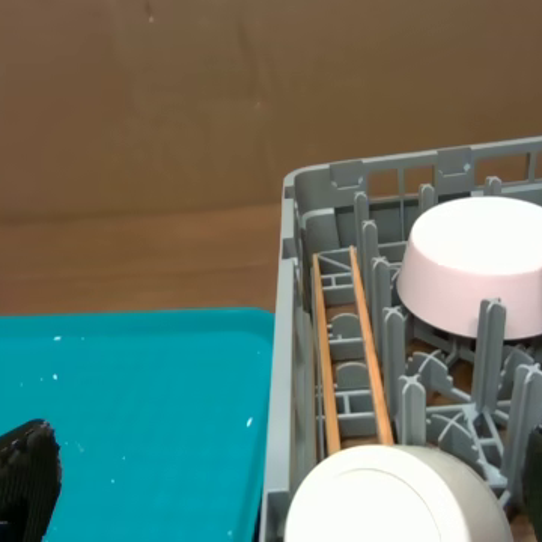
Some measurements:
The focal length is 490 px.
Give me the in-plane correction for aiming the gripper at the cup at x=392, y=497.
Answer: Move 30 mm right and 47 mm down to align with the cup at x=392, y=497.
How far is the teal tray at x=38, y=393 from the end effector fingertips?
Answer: The teal tray at x=38, y=393 is 347 mm away.
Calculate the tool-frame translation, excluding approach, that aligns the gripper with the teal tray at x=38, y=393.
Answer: To center the teal tray at x=38, y=393 on the tool axis, the gripper moves 196 mm left and 172 mm down.
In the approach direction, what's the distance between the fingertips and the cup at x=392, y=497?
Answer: Roughly 29 mm ahead of the tips.
